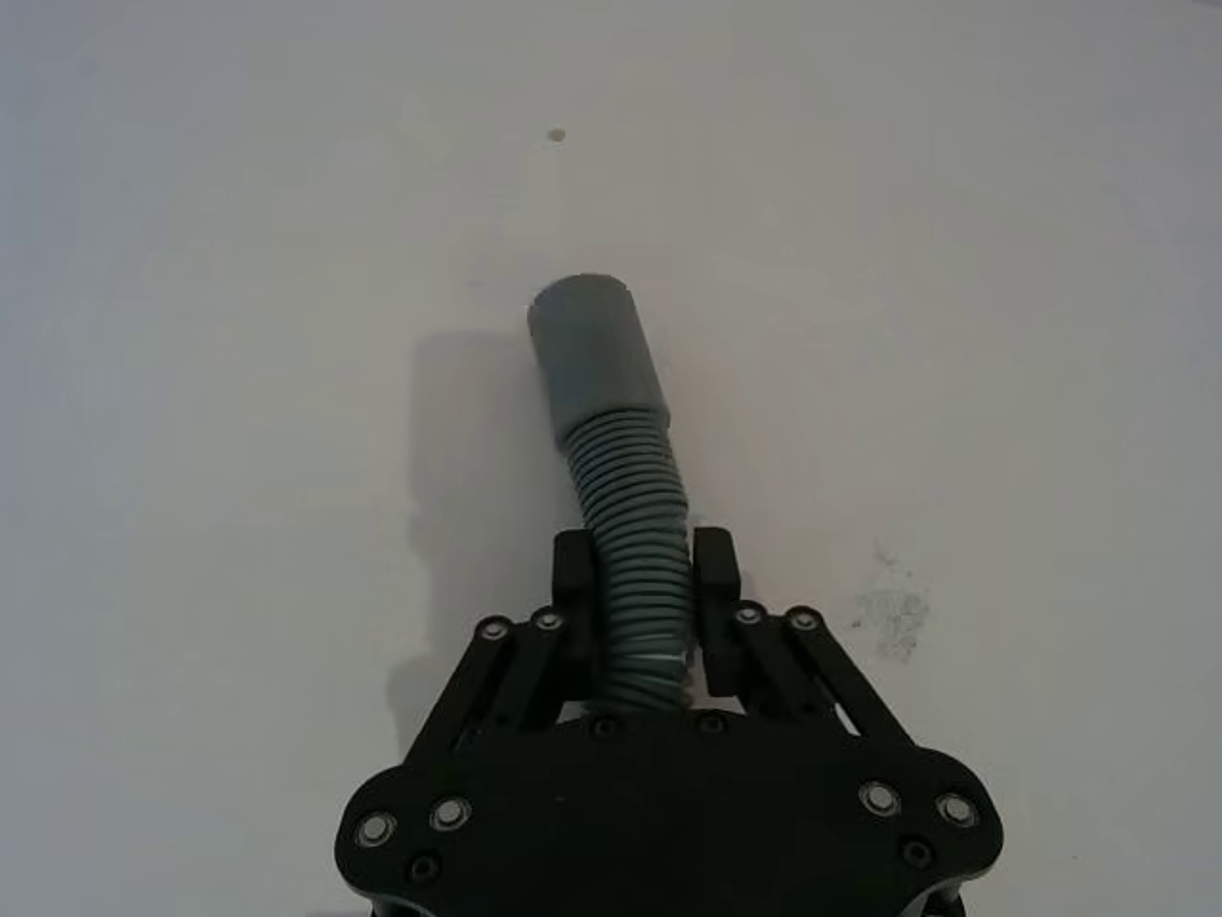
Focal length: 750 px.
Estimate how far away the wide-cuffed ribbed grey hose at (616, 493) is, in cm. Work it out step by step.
Real size: about 2.4 cm
Edge pixels: (579, 500), (682, 483)
Size in pixels = sqrt((682 - 579)^2 + (500 - 483)^2) = 104 px
Distance from the camera = focal length * real size / size in pixels = 750 * 2.4 / 104 = 17.3 cm
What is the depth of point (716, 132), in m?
0.23
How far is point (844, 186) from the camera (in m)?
0.22
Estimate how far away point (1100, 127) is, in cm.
22.2
